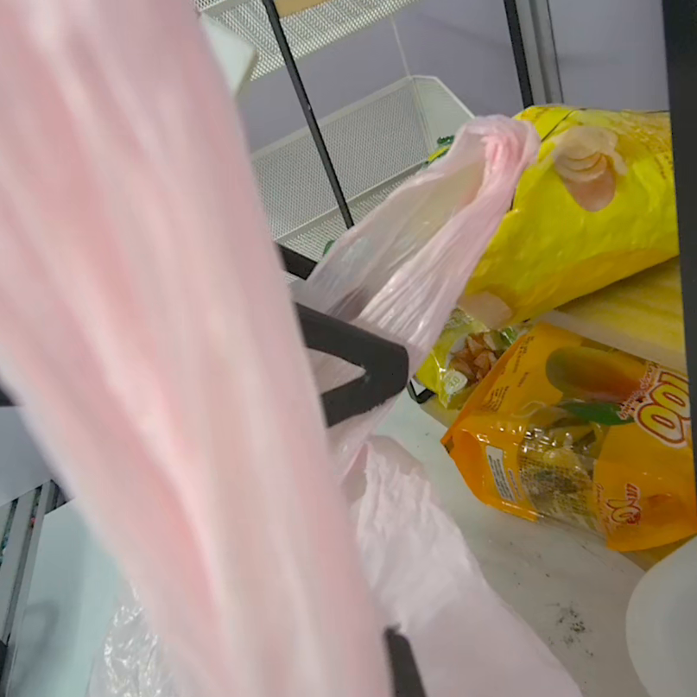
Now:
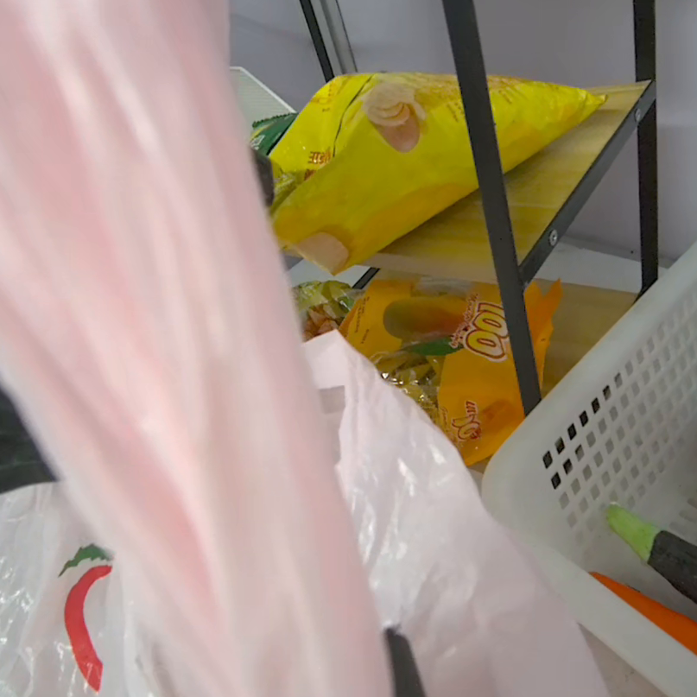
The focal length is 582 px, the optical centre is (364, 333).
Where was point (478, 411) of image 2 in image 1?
[641, 497]
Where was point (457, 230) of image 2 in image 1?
[647, 297]
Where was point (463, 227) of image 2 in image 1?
[655, 296]
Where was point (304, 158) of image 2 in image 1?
hidden
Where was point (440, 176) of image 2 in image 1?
[633, 240]
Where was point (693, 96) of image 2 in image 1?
out of view
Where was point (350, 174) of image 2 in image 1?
[526, 232]
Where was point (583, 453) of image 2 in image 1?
out of view
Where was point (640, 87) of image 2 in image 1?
out of view
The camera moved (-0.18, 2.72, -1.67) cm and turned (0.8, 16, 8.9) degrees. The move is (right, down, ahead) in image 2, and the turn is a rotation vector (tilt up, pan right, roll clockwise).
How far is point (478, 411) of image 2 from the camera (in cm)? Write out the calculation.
Match in image 1: (641, 497)
Lens distortion: small, but non-square pixels can throw off triangulation
Depth ~ 38.1 cm
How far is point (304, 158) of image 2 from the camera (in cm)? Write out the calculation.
Match in image 1: hidden, so can't triangulate
Depth ~ 36.9 cm
